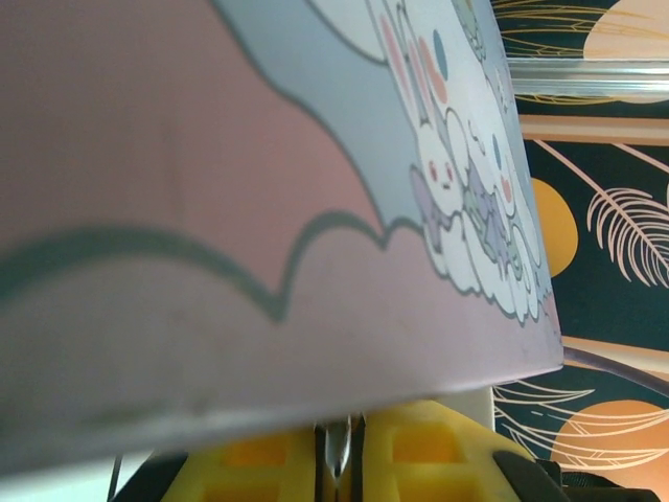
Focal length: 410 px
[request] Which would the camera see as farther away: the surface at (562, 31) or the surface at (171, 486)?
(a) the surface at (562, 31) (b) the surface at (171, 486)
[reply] (a) the surface at (562, 31)
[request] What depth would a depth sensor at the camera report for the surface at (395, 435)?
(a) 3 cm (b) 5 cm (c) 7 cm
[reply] (c) 7 cm
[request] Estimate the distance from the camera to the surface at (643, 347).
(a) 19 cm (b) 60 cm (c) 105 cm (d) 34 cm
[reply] (b) 60 cm
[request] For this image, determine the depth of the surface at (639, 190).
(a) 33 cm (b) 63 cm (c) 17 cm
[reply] (b) 63 cm
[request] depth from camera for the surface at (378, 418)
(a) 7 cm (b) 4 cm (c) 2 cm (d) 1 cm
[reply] (a) 7 cm
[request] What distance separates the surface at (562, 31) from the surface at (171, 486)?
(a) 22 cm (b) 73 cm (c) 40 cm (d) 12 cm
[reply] (b) 73 cm
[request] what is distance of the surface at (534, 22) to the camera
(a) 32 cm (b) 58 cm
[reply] (b) 58 cm
